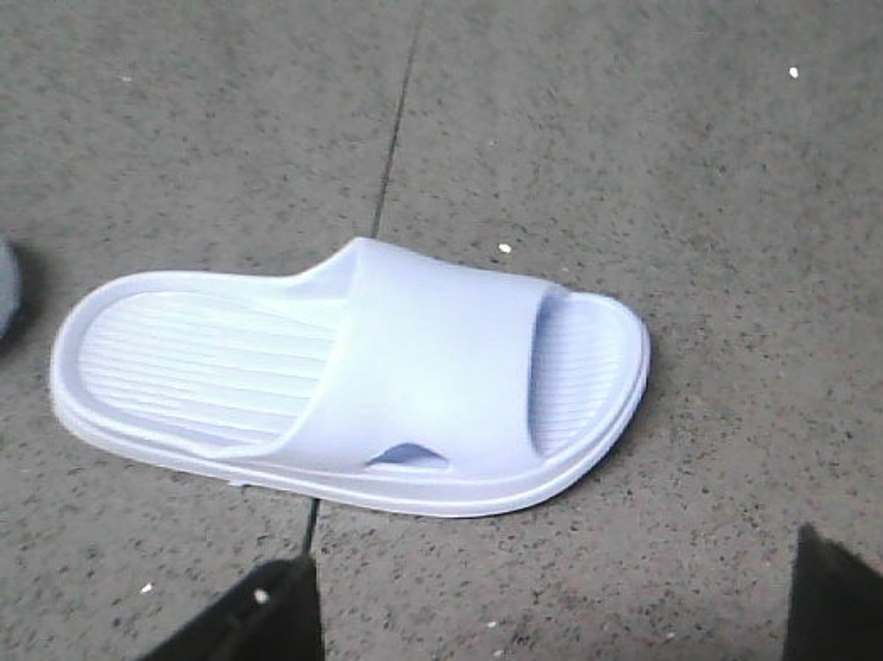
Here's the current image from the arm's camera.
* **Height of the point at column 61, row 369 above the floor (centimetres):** 3.0
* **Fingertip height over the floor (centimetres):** 19.6
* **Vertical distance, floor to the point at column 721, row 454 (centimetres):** 0.0
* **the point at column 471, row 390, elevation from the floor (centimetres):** 4.2
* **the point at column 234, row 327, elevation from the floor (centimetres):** 2.5
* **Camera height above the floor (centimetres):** 31.2
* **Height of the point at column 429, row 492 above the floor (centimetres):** 1.7
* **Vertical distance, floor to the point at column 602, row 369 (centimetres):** 2.7
